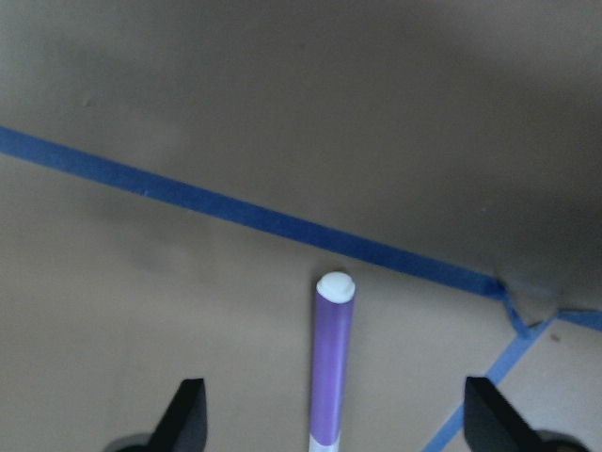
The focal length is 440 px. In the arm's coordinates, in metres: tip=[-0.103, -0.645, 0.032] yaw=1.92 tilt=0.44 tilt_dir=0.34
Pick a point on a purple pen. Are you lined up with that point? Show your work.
Purple pen: at (335, 296)
Going straight down, the gripper lands at: (333, 331)
Gap right in the picture ≈ 0.001 m
Gap up in the picture ≈ 0.019 m
Picture right, in the arm's axes = (cos(yaw), sin(yaw)) = (cos(1.92), sin(1.92)) = (-0.342, 0.940)
Picture up, in the arm's axes = (-sin(yaw), cos(yaw)) = (-0.940, -0.342)
Move = gap right * picture right + gap up * picture up = 0.001 * (-0.342, 0.940) + 0.019 * (-0.940, -0.342) = (-0.018, -0.006) m
Target = tip + move = (-0.103, -0.645) + (-0.018, -0.006) = (-0.121, -0.651) m
Distance to move = sqrt((-0.018)^2 + (-0.006)^2) = 0.019 m
Lined up (within 0.02 m)? 0.019 < 0.02, so yes
